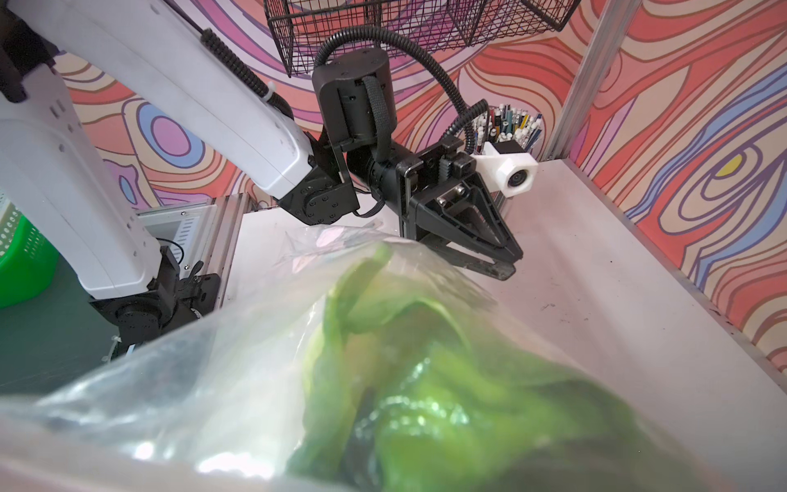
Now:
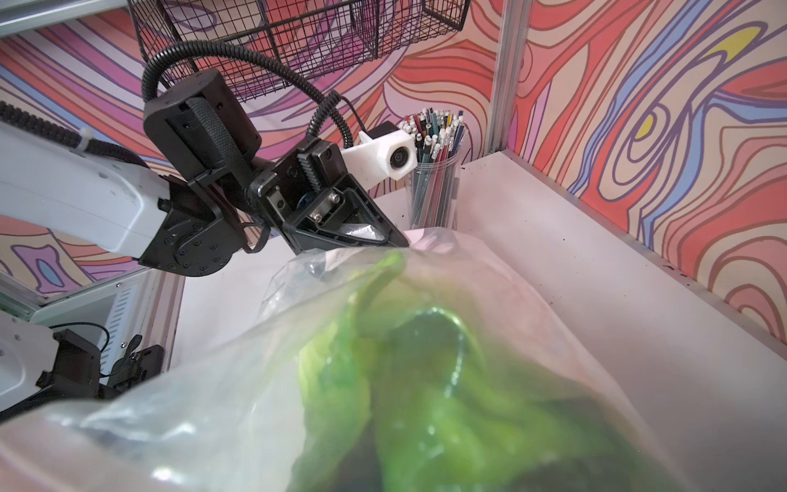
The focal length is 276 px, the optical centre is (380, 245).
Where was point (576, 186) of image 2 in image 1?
[635, 211]
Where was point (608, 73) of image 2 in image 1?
[705, 101]
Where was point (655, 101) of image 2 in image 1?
[749, 141]
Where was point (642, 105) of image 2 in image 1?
[734, 142]
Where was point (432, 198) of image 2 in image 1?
hidden
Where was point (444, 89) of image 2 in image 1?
[519, 85]
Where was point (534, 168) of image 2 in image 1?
[593, 184]
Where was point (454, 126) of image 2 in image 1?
[531, 128]
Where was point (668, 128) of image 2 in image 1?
[756, 172]
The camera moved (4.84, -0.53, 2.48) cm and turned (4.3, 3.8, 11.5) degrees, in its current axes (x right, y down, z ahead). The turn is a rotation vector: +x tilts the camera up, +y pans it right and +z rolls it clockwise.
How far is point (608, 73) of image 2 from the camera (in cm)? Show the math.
In image 1: (705, 101)
Lens distortion: small, but non-square pixels can throw off triangulation
Estimated depth: about 41.1 cm
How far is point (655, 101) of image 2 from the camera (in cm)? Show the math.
In image 1: (749, 141)
Lens distortion: small, but non-square pixels can throw off triangulation
Estimated depth: about 37.0 cm
